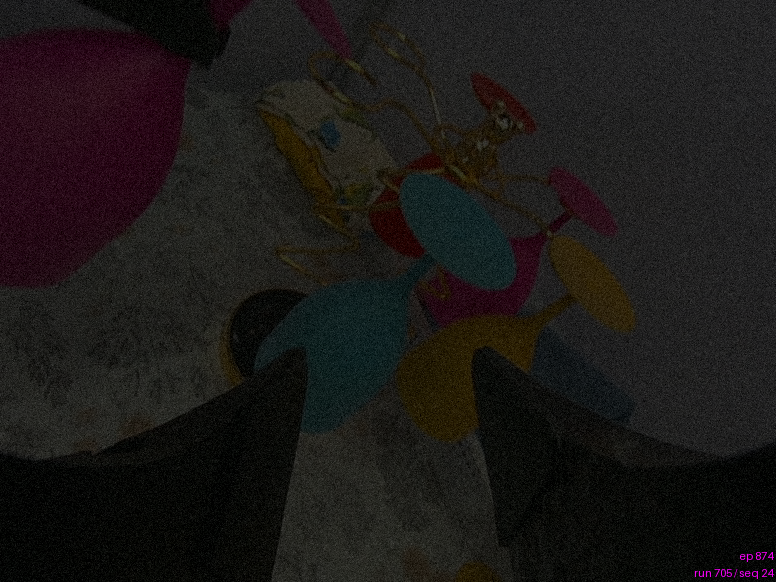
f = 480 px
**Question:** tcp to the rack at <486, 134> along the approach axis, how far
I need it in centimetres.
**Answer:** 20.6 cm

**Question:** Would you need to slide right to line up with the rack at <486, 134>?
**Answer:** yes

